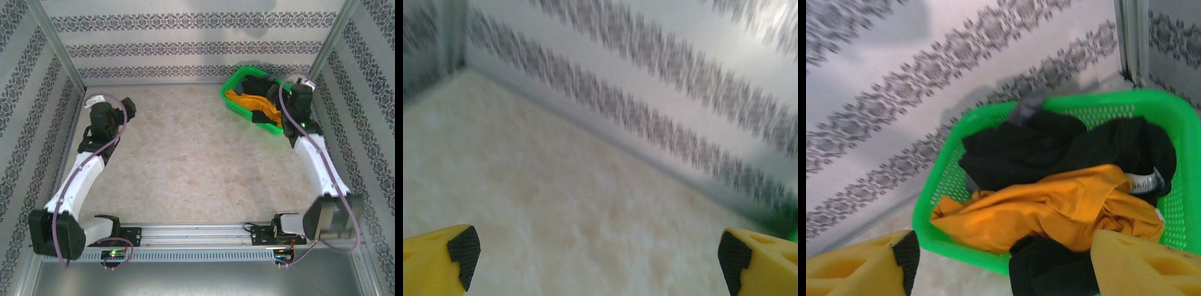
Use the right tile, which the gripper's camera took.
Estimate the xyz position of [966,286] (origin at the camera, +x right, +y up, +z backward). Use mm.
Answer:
(-59, -215, -382)

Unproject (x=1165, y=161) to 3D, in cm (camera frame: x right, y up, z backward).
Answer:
(18.8, -1.2, -28.0)

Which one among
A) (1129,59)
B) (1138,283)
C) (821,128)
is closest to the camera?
(1138,283)

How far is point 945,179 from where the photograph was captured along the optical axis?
422mm

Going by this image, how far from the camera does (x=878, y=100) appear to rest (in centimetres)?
40.4

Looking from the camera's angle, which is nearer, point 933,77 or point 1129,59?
point 933,77

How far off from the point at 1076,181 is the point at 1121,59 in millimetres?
339

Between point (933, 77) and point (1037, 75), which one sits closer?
point (933, 77)

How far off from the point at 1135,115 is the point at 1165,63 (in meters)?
0.174

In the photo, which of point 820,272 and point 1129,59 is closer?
point 820,272

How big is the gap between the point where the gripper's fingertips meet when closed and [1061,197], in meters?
0.201

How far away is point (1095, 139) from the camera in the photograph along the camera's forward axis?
29.6cm

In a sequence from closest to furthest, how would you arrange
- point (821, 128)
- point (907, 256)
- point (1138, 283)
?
point (1138, 283) < point (907, 256) < point (821, 128)

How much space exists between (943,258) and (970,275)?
2.71 inches

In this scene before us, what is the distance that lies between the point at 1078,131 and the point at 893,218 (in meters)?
0.447

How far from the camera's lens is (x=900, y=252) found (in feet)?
0.258

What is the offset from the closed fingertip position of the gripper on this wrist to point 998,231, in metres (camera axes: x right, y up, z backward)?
(-0.007, -0.065, -0.211)

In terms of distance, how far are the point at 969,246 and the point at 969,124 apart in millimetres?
220

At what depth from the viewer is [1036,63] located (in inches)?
17.58

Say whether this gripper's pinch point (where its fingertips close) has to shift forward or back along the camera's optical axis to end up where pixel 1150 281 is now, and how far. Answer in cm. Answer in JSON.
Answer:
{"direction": "back", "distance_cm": 3.5}

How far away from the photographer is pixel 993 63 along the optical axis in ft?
1.382

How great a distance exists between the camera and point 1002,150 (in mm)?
333

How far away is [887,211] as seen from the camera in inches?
22.33

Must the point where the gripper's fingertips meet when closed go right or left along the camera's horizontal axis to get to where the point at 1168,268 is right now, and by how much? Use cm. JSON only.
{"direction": "right", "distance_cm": 4.8}

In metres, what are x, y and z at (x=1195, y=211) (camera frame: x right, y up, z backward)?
(0.181, -0.058, -0.226)

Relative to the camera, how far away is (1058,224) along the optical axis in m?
0.279

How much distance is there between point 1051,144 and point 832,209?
0.514 meters
